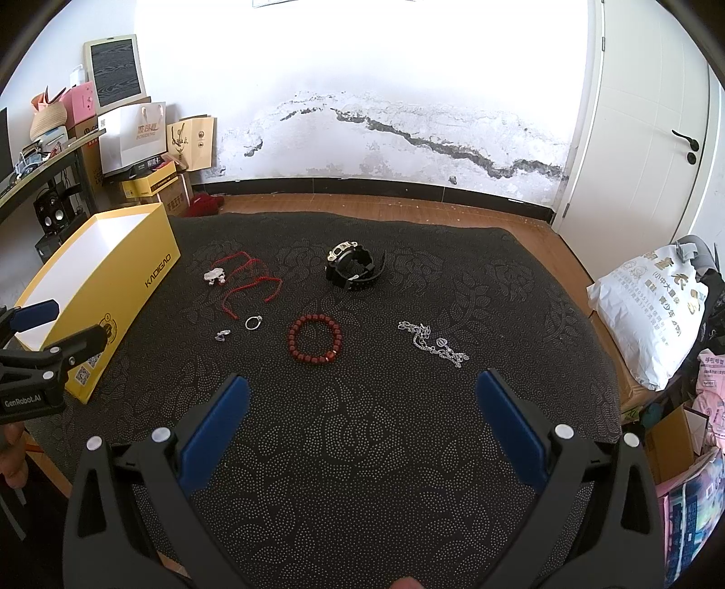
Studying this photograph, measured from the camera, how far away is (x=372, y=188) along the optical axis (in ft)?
5.18

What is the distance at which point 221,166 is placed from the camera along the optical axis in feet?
4.90

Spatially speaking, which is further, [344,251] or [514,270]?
[514,270]

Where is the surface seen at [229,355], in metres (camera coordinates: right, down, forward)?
(-0.151, 0.065, 0.281)

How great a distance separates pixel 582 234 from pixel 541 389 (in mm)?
1527

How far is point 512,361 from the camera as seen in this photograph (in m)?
0.29

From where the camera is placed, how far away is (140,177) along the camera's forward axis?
97.2cm

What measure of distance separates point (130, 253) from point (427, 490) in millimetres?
451

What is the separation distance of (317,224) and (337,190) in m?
1.23

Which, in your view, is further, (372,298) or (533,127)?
(533,127)

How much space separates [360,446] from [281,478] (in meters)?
0.08

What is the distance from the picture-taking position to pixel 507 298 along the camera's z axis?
14.43 inches

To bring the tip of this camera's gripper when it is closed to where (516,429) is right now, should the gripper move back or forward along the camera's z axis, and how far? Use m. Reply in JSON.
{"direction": "back", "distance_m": 0.055}

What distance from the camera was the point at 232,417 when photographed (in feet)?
0.30

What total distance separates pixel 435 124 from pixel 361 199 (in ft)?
2.05

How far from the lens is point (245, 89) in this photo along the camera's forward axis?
1.15 m

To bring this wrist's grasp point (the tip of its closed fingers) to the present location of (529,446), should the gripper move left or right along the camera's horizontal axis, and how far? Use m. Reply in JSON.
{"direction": "right", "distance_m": 0.049}

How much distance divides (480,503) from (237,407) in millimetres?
219

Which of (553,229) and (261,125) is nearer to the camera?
(261,125)

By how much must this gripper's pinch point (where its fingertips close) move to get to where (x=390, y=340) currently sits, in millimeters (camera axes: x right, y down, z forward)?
(28, 12, 181)

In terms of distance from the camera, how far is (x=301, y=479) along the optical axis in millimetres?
195

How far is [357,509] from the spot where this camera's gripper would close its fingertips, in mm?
146

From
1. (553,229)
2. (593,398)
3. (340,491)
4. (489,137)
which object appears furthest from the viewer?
(553,229)

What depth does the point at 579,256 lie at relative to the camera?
1.27 m

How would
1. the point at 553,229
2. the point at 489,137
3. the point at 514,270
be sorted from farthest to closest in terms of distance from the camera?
the point at 553,229
the point at 489,137
the point at 514,270

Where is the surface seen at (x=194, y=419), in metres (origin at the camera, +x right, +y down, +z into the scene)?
(-0.056, 0.040, 0.072)

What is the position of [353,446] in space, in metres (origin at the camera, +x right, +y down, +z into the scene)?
(-0.010, 0.132, 0.221)
